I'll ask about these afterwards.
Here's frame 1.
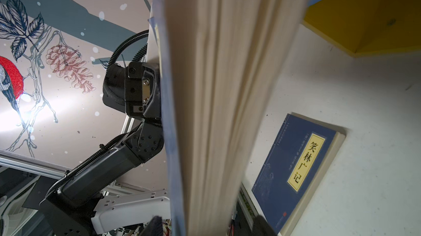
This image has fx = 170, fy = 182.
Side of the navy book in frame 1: right.
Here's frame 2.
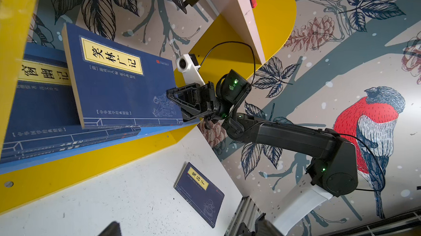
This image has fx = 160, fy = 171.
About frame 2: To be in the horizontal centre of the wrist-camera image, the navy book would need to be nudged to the right.
